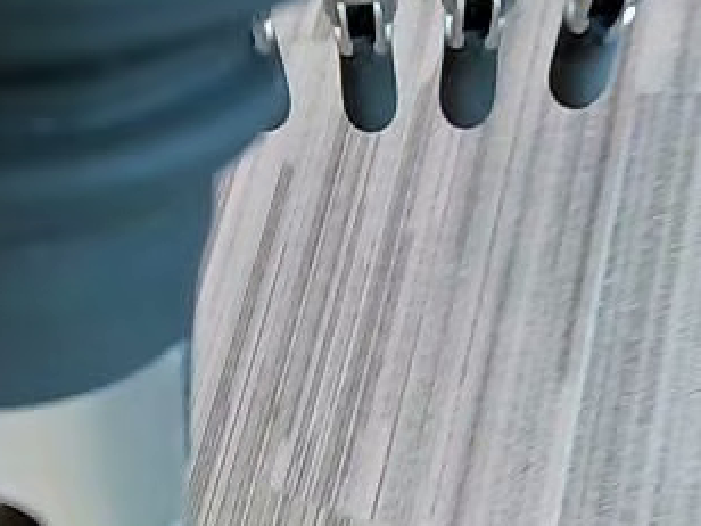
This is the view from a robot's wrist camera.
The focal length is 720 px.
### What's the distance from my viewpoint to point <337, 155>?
85.8cm

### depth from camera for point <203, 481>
80.8cm

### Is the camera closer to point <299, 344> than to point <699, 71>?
no

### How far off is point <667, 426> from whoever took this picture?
60.9cm

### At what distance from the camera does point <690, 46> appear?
69.3cm

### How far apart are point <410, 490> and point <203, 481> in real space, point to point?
25.4cm

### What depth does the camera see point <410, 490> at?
69.4cm

